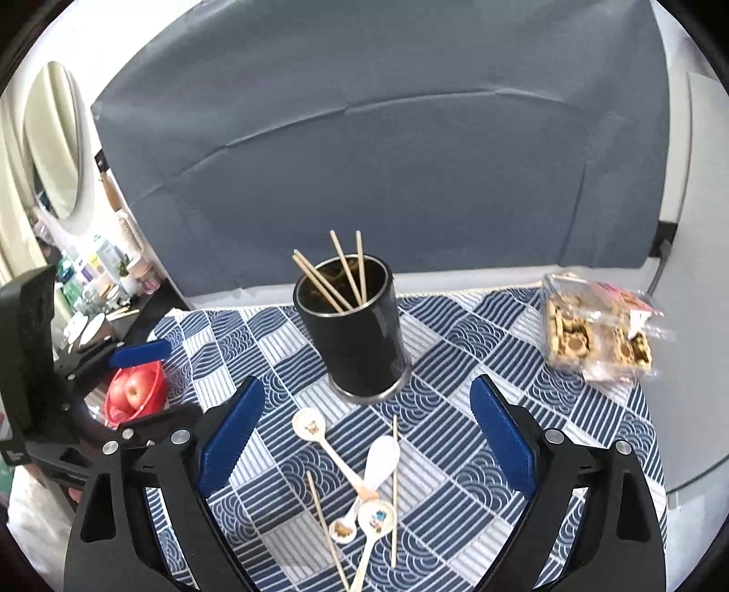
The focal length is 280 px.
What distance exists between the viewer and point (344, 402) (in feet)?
1.176

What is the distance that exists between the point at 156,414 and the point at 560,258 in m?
0.587

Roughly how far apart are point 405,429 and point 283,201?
39.6 centimetres

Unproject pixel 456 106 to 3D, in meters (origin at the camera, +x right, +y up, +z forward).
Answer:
(0.125, 0.264, 0.294)

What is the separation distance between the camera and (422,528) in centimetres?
21.9

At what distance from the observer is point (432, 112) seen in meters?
0.308

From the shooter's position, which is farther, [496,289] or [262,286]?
[262,286]

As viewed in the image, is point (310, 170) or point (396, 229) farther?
point (396, 229)

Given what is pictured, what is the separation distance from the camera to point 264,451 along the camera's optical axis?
32.1 centimetres

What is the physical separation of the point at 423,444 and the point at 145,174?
2.312 feet

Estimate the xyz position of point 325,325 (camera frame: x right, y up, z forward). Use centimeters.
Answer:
(-3.6, -2.2, 26.4)

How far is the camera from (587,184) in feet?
1.035

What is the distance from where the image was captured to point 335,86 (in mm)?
300

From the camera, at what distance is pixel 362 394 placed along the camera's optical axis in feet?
1.130

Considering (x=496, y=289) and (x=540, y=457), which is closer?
(x=540, y=457)

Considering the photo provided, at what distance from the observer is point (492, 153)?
0.330 metres

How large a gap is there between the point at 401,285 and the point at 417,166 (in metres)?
0.218

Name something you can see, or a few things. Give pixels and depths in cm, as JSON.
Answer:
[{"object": "red basket", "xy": [135, 392], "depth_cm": 34.9}, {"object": "black metal-rimmed cup", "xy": [360, 337], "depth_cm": 27.4}]
